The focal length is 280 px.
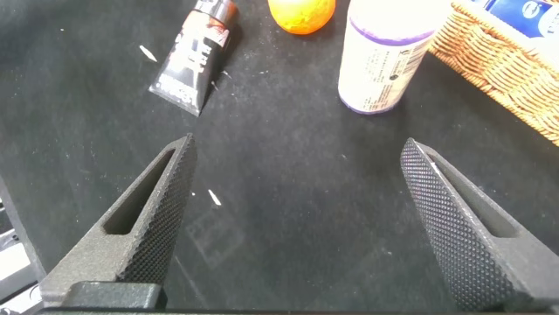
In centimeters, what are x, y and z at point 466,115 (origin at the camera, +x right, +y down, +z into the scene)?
(18.2, -4.4, 27.0)

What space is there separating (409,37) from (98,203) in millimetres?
334

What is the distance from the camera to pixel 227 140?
30.4cm

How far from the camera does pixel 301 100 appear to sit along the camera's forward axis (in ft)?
0.993

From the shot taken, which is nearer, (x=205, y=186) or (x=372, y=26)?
(x=372, y=26)

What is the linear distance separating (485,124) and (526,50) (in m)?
0.071

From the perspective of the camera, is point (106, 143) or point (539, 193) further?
point (106, 143)

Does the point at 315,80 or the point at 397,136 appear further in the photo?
the point at 315,80

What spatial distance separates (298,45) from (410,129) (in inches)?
6.04

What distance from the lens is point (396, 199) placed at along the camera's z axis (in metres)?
0.259

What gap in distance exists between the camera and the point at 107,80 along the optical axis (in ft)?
1.157

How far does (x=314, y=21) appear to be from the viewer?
296 millimetres

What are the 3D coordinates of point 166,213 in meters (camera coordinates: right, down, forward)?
(-0.038, 0.018, 0.096)

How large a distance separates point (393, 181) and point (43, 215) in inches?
14.94

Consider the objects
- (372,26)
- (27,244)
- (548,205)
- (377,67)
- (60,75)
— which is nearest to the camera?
(372,26)

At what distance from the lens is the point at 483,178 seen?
252mm

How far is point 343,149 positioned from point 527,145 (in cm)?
16.3

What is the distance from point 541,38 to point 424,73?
8.8cm

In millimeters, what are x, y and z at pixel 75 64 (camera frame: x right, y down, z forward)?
(-265, -126, 368)

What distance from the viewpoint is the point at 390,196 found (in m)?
0.261

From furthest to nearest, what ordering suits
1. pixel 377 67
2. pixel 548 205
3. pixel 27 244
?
pixel 27 244
pixel 548 205
pixel 377 67

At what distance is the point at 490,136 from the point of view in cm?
26.1

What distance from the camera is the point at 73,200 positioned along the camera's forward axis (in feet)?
1.033
